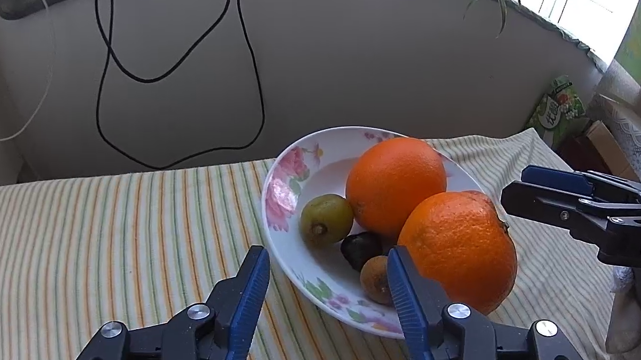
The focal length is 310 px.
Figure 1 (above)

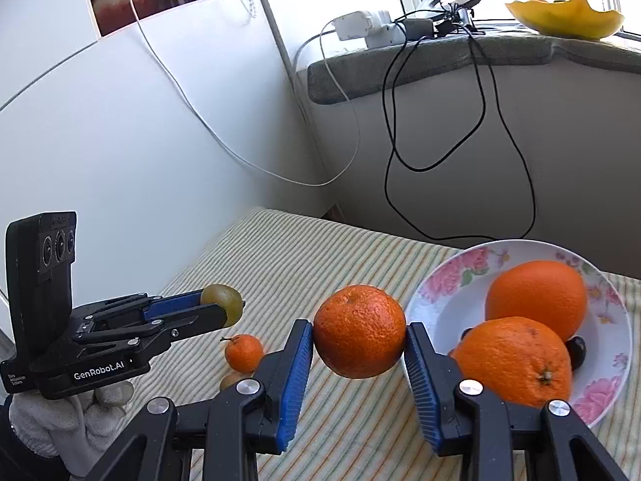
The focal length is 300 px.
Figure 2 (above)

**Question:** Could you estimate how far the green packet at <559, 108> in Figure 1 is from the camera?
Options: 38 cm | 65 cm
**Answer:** 65 cm

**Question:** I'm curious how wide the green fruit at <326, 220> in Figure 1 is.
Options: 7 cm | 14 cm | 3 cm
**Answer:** 3 cm

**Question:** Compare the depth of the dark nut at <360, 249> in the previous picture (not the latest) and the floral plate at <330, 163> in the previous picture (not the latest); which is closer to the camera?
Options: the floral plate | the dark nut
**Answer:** the dark nut

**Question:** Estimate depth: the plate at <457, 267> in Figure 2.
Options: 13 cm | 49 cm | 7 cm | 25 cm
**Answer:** 25 cm

